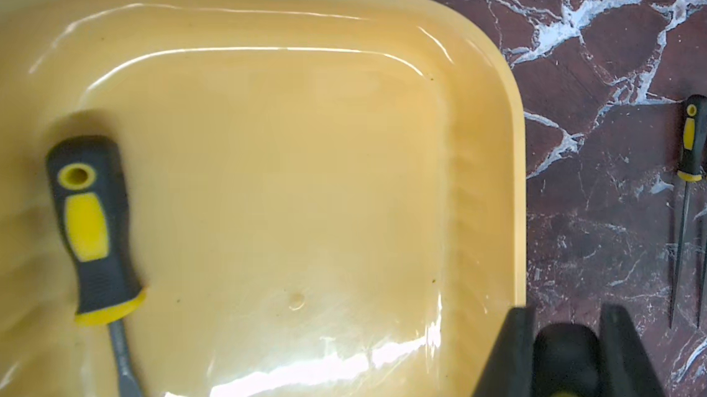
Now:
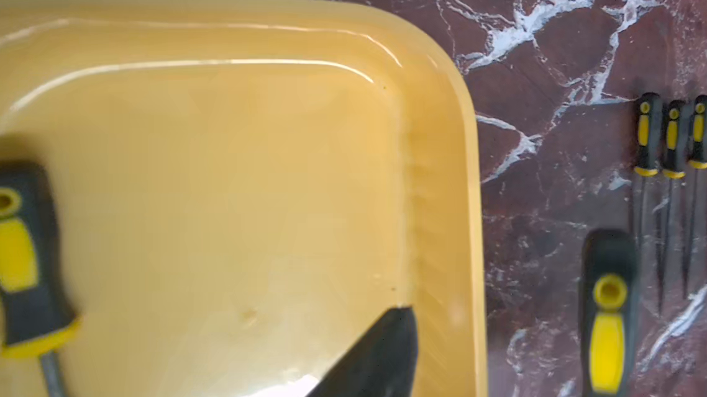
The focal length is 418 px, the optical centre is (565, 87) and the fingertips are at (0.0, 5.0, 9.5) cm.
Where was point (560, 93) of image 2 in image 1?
[604, 91]
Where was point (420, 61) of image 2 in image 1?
[469, 54]
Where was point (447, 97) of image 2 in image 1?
[496, 91]
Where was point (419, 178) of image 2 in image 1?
[462, 171]
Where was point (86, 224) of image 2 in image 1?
[153, 200]
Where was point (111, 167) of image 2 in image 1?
[177, 146]
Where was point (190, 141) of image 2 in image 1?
[249, 124]
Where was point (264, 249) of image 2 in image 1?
[313, 234]
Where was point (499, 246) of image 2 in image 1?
[537, 244]
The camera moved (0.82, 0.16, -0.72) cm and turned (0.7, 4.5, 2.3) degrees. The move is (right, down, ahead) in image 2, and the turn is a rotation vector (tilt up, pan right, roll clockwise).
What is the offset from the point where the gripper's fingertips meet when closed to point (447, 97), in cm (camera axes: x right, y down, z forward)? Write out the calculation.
Same point in image 1: (496, 91)
Lens distortion: small
Corrected for the turn = (496, 91) rotated by (-0.7, -4.5, -2.3) degrees = (462, 100)
Shift in x = 462 − 447 = 15 px
Pixels from centre = 462 − 565 = -103 px
Depth = (focal length × move right − pixels from centre × move ahead) ÷ shift = (418 × 0.82 − (-103) × (-0.72)) ÷ 15 = (342.76 − 74.16) ÷ 15 = 268.6 ÷ 15 = 17.9 cm
Right of the camera = (x − centre x) × depth ÷ focal length = (447 − 565) × 17.9 ÷ 418 = -5.1 cm
Down from the camera = (y − centre y) × depth ÷ focal length = (97 − 87) × 17.9 ÷ 418 = 0.4 cm
Offset = (right, down, depth) − fingertips = (-5.1, 0.4, 17.9) − (0.0, 5.0, 9.5) = (-5.1, -4.6, 8.4) cm
Between the fingers? no
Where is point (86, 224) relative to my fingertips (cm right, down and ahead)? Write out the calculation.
Same point in image 1: (153, 200)
Lens distortion: small, but non-square pixels can throw off triangulation
Depth ≈ 15.1 cm
Right of the camera ≈ -17.4 cm
Down from the camera ≈ 4.7 cm
Offset = (right, down, depth) − fingertips = (-17.4, 4.7, 15.1) − (0.0, 5.0, 9.5) = (-17.4, -0.3, 5.6) cm
Between the fingers? no
